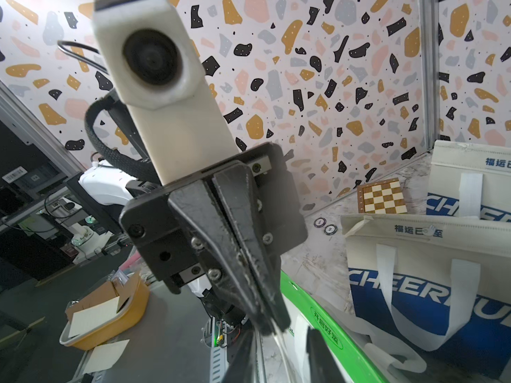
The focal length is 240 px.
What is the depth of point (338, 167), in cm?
81.8
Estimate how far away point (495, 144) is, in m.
0.624
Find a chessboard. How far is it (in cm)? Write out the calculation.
Position in the image: (382, 196)
Edges: (358, 204), (402, 195)
Size in pixels = √((402 - 358)² + (204 - 195)²) = 45 px
Actual size ≈ 12.0 cm
Depth = focal length · actual size / size in pixels = 240 · 12.0 / 45 = 64.0 cm
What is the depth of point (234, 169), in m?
0.124
